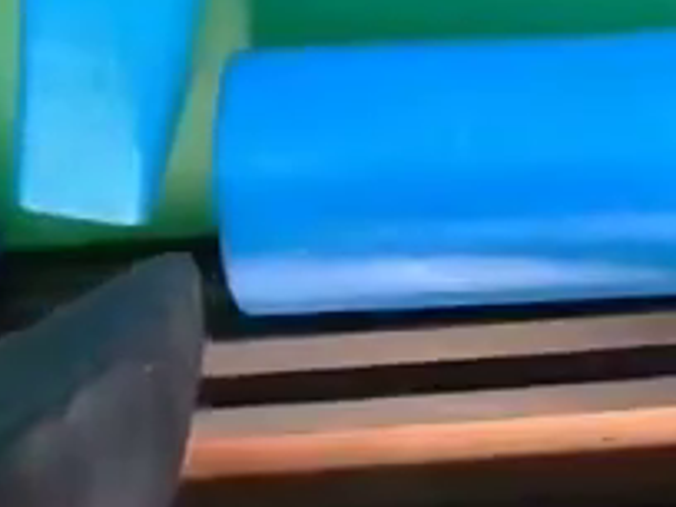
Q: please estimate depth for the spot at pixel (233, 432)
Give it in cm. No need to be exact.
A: Approx. 16 centimeters.
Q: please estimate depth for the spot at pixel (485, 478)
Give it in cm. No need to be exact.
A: Approx. 18 centimeters.
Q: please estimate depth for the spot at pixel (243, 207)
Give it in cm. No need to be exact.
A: Approx. 12 centimeters.
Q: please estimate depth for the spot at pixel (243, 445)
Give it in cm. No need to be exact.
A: Approx. 18 centimeters.
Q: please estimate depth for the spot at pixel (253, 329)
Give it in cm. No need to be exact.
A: Approx. 15 centimeters.
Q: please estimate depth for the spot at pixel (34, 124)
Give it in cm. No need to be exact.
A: Approx. 12 centimeters.
